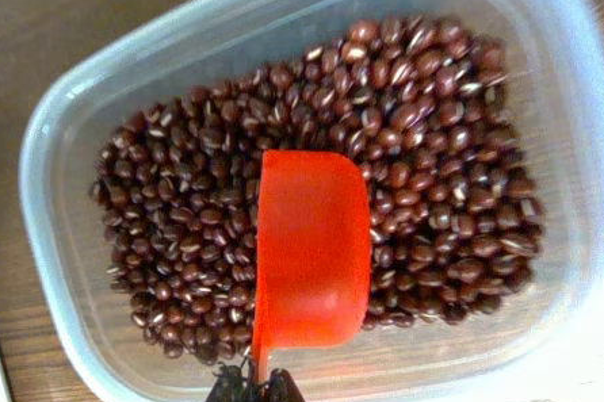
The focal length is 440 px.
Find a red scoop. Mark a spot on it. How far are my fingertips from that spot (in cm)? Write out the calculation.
Where the fingertips would meet: pixel (262, 390), depth ≈ 9.5 cm
Red scoop: pixel (313, 205), depth ≈ 10.3 cm
Forward = object depth - fingertip depth = 10.3 - 9.5 = 0.8 cm
Right of the fingertips ≈ 1.2 cm
Down from the fingertips ≈ -4.1 cm
Total distance = sqrt(forward^2 + right^2 + down^2) = sqrt(0.8^2 + 1.2^2 + (-4.1)^2) = 4.3 cm
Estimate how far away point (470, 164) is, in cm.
12.4
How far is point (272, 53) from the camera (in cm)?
13.0
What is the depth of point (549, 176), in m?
0.108
